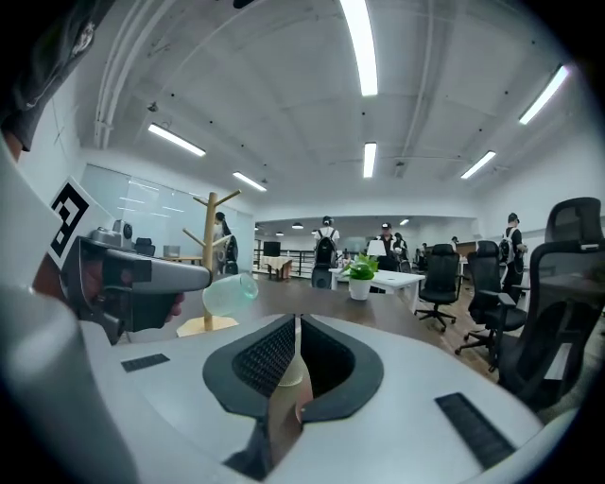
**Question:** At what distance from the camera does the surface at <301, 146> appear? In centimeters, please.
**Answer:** 331 cm

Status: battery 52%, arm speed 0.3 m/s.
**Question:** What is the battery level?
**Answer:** 52%

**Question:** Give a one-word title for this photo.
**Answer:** Workspace

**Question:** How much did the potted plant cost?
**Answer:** Can't tell from the photo.

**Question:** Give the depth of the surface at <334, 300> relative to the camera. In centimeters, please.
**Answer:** 62 cm

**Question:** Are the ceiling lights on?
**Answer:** Yes, the ceiling lights are on.

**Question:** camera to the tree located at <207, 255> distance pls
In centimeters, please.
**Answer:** 29 cm

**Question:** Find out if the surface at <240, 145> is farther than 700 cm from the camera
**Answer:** no

